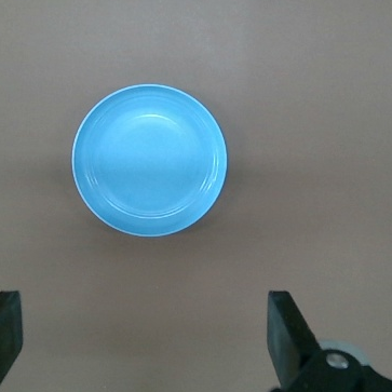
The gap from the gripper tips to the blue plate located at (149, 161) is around 38.7 cm.
